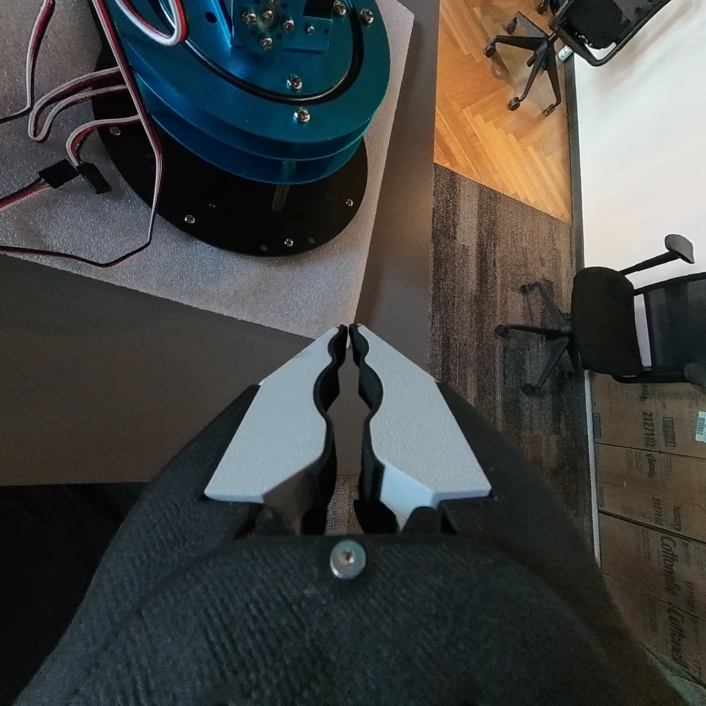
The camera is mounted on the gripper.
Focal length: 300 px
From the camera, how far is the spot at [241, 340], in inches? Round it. 7
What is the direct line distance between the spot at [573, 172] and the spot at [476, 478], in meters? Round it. 2.99
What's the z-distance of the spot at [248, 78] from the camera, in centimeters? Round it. 12
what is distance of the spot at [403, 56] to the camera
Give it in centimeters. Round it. 26
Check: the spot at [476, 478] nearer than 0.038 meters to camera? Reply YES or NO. NO
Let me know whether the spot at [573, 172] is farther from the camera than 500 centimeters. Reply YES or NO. NO
